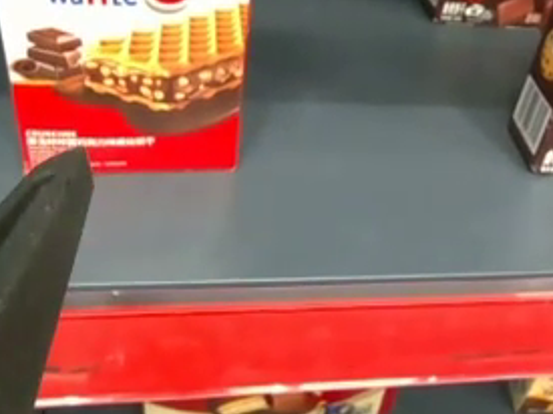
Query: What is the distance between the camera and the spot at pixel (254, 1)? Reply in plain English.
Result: Maybe 47.2cm.
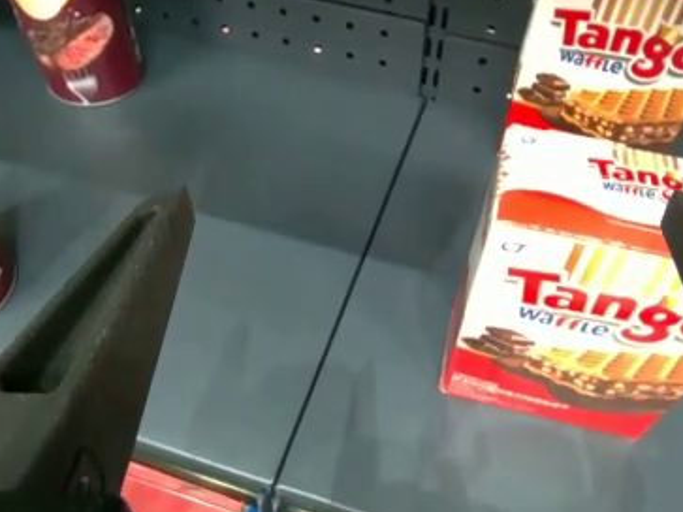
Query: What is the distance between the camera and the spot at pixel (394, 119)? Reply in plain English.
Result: Maybe 43.1cm.
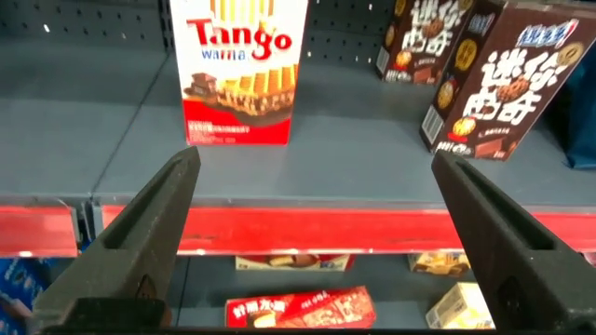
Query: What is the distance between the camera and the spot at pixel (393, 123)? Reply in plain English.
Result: Maybe 37.5cm.
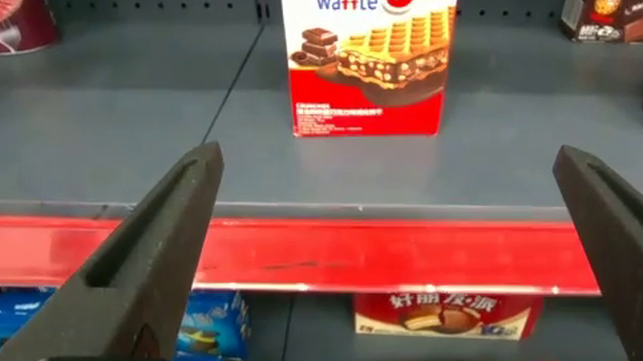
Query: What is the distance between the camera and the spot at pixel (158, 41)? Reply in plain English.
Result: Maybe 44.5cm.
